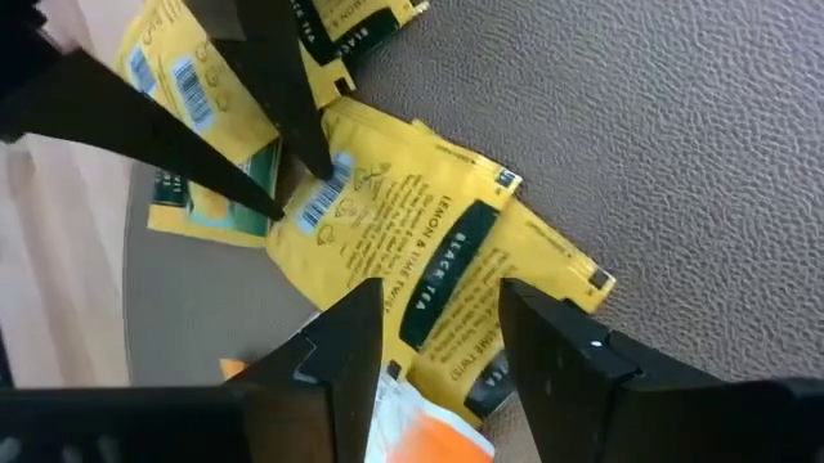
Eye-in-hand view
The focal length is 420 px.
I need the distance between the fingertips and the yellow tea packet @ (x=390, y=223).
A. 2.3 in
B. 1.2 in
B
